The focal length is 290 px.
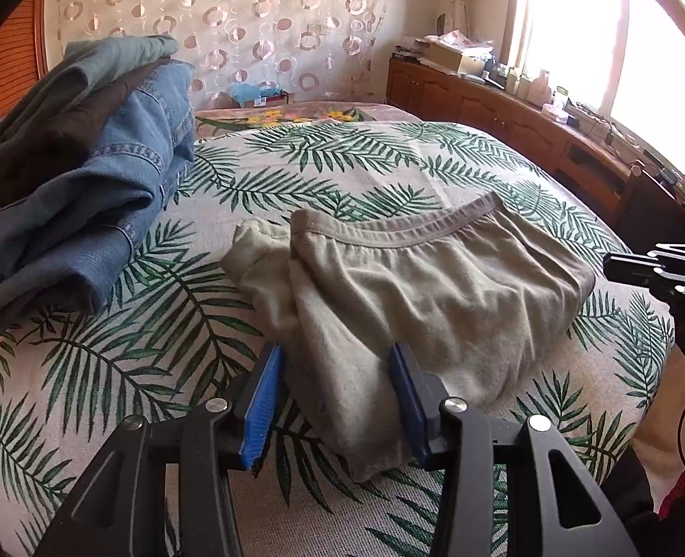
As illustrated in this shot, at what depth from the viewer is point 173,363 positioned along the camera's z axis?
132 millimetres

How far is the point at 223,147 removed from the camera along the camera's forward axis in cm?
31.1

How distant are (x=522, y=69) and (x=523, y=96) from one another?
0.334 meters

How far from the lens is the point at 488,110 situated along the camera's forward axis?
1232 mm

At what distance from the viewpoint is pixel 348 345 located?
0.115 m

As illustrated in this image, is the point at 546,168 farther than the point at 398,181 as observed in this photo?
Yes

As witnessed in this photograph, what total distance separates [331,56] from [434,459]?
2.170 meters

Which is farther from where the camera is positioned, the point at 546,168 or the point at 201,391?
the point at 546,168

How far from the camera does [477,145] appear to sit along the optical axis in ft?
1.276

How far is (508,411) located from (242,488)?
0.443 feet

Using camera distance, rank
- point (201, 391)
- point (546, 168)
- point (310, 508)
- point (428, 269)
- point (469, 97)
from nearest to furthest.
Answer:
point (310, 508), point (201, 391), point (428, 269), point (546, 168), point (469, 97)

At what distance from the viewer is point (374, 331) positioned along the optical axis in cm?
12.4

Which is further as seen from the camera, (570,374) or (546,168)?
(546,168)

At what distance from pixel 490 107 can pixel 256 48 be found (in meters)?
1.462

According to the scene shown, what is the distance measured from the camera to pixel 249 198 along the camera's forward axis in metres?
0.235

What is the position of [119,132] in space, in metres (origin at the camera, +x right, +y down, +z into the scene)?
(-0.137, -0.091, 0.126)

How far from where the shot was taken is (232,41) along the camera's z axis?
4.261 feet

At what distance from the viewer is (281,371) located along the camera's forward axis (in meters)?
0.116

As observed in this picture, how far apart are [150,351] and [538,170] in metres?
0.515

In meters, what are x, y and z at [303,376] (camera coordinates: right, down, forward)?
(-0.017, 0.043, 0.121)

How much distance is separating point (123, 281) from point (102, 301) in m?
0.036

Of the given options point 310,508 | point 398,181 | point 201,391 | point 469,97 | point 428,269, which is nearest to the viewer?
point 310,508

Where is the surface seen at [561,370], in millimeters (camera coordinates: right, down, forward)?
(140, 58, 142)
